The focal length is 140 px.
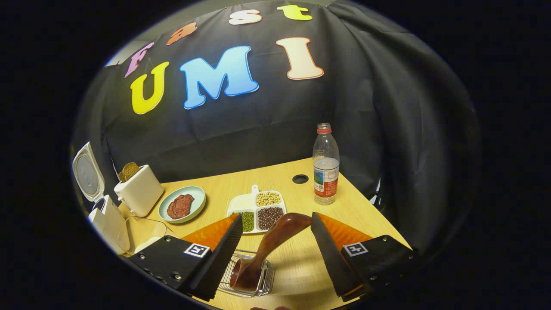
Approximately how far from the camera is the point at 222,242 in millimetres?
82

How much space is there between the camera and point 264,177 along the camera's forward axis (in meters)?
0.496

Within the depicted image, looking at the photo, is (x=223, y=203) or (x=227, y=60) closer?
(x=223, y=203)

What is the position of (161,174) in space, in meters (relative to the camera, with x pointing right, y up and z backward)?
(-0.637, -0.106, -0.568)

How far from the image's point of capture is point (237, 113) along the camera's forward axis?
528mm

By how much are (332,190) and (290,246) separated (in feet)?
0.564

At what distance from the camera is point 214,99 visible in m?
0.496

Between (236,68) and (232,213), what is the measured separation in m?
0.618

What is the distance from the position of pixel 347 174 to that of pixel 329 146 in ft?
1.475

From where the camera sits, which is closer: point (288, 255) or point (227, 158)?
point (288, 255)

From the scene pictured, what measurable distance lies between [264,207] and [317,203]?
0.134 meters

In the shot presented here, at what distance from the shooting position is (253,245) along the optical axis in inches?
9.21

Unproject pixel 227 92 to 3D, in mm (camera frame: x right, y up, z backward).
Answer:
(-203, 305, -493)

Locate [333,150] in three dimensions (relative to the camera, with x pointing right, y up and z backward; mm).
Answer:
(116, 15, -261)

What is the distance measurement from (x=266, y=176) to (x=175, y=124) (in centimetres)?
50.4

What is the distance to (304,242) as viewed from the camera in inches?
8.78

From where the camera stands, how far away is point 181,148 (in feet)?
1.787

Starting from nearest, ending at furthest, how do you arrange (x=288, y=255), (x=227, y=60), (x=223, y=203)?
(x=288, y=255) → (x=223, y=203) → (x=227, y=60)

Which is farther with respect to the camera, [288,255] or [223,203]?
[223,203]

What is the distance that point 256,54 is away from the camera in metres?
0.442

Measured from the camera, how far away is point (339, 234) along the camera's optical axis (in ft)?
0.296

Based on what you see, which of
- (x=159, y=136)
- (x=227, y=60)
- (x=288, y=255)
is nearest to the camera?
(x=288, y=255)

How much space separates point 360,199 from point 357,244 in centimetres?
28.6
